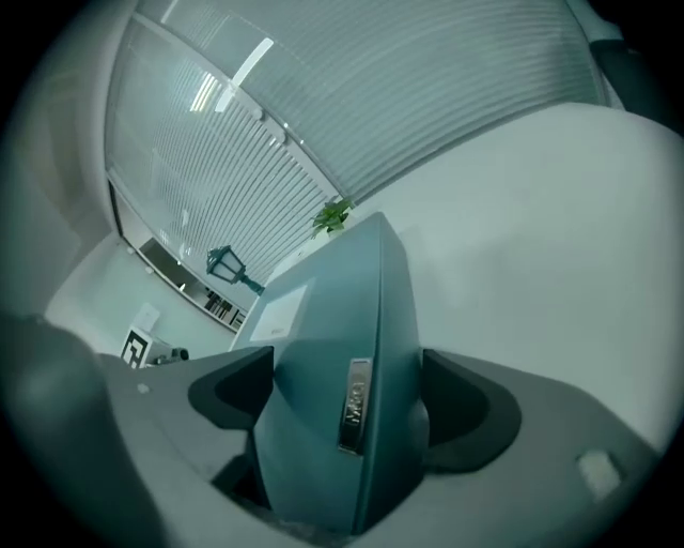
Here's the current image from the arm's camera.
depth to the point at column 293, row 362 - 9 centimetres
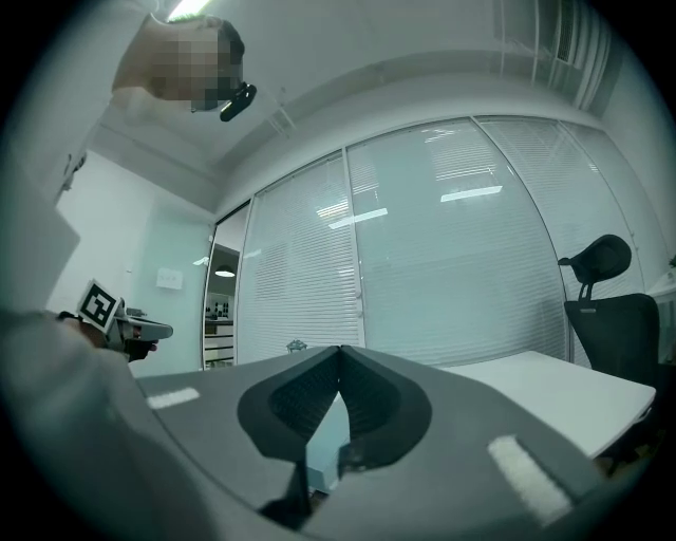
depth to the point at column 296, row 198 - 121 centimetres
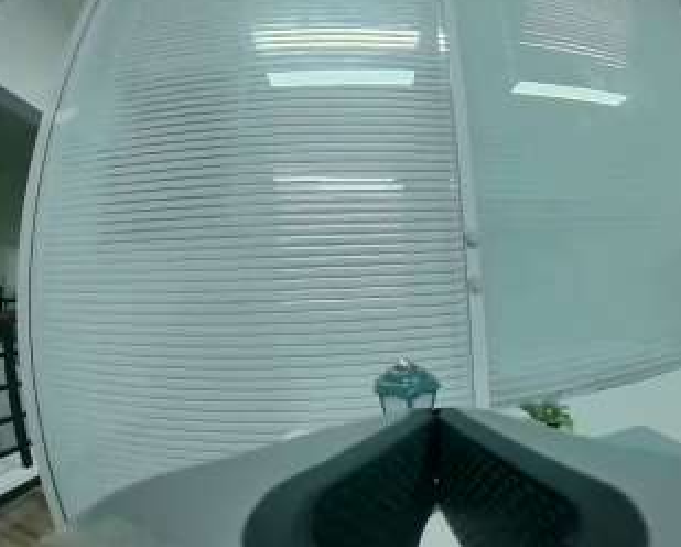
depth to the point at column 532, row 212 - 64 centimetres
